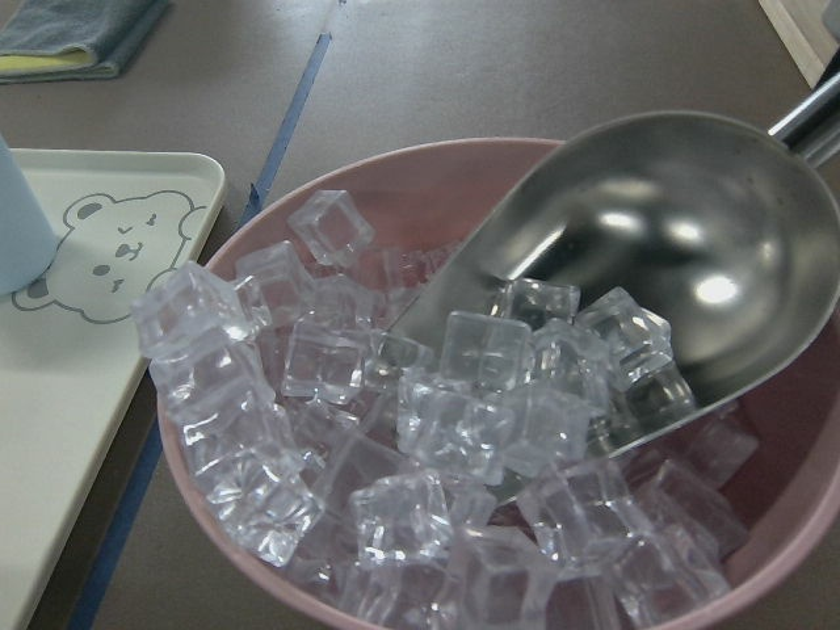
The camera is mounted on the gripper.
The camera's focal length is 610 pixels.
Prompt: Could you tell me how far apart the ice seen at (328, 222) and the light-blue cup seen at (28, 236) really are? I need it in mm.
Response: around 201 mm

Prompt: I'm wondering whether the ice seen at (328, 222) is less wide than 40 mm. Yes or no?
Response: yes

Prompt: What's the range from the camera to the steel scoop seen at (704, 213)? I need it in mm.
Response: around 185 mm

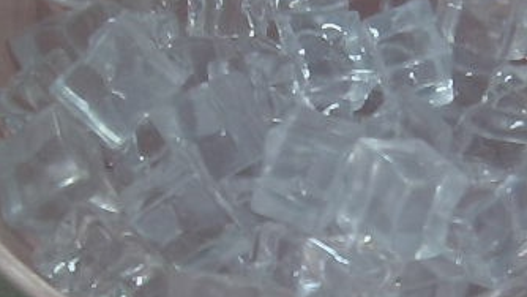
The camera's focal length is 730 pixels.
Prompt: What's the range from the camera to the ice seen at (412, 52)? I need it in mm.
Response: around 213 mm

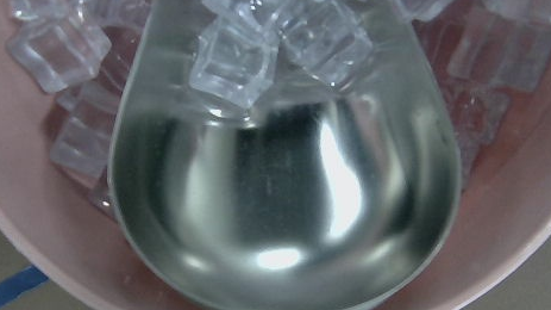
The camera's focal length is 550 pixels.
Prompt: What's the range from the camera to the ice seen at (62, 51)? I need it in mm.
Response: around 191 mm

